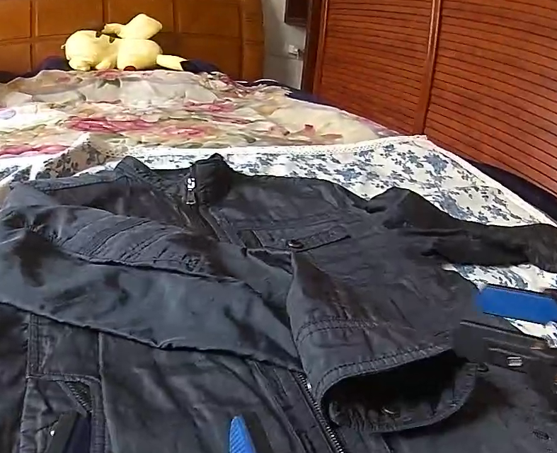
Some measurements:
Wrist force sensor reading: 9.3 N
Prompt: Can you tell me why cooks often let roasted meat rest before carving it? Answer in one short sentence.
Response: Resting helps the meat keep more of its juices when it is cut.

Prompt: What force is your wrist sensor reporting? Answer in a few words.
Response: 9.3 N

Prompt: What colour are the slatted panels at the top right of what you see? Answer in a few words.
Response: Reddish brown

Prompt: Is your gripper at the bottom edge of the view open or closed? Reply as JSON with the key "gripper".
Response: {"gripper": "open"}

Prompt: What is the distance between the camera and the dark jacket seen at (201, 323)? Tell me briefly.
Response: Estimated at 31.3 cm.

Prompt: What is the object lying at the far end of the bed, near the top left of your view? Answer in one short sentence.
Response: It is a yellow plush toy.

